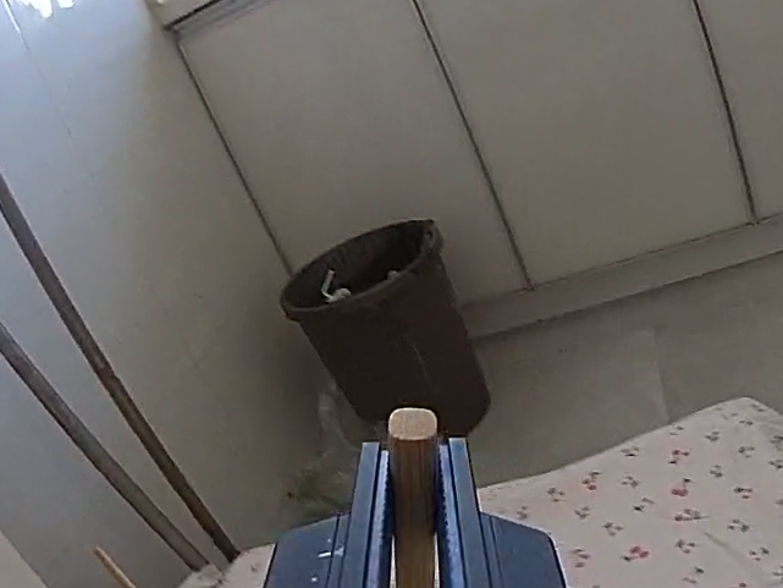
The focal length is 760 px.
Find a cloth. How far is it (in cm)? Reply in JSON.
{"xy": [750, 536], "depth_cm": 44.7}
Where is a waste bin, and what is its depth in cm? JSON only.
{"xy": [378, 309], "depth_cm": 102.8}
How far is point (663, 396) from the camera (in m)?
1.04
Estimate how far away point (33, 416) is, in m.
0.72
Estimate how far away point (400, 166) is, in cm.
123.0
